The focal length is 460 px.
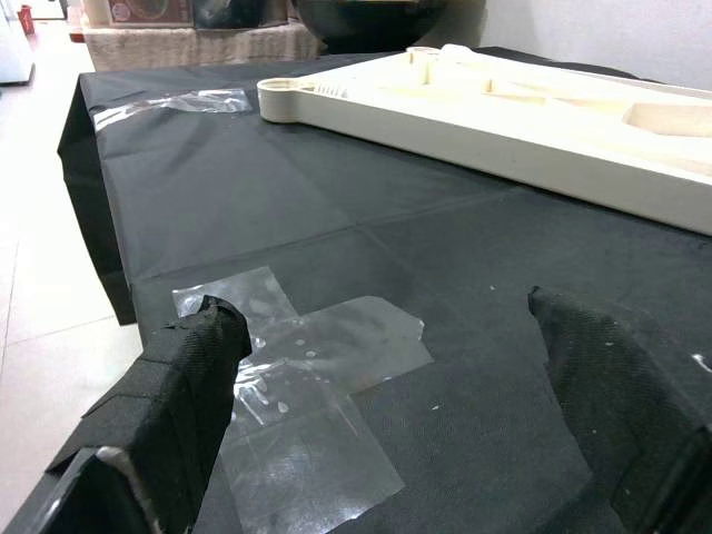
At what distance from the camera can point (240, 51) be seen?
45.27 inches

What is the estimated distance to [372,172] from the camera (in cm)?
40.0

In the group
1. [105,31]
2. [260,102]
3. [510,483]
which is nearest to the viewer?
[510,483]

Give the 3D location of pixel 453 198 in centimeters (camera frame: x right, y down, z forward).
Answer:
(6.7, -5.4, 36.4)

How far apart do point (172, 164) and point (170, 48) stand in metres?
0.856

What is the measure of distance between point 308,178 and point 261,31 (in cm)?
95.9

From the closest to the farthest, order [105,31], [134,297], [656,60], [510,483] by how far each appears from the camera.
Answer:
1. [510,483]
2. [134,297]
3. [656,60]
4. [105,31]

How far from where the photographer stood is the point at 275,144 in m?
0.450

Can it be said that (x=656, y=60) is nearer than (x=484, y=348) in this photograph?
No

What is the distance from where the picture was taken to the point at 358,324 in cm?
23.3

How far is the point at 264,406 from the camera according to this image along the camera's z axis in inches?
7.39

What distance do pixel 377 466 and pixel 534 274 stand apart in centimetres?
16.3

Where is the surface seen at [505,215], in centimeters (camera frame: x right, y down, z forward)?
(10.3, -3.8, 34.3)

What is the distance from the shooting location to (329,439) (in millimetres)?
176

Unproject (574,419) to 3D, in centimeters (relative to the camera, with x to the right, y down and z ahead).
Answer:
(3.9, 2.9, 8.7)

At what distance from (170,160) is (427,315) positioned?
0.952 feet

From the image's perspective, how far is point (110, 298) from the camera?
33.99 inches

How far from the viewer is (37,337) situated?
113.4cm

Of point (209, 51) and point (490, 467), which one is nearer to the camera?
point (490, 467)

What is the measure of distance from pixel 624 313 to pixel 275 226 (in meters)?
0.262

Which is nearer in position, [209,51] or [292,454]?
[292,454]

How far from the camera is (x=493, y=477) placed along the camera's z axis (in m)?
0.165

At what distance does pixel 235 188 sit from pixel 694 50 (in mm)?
770
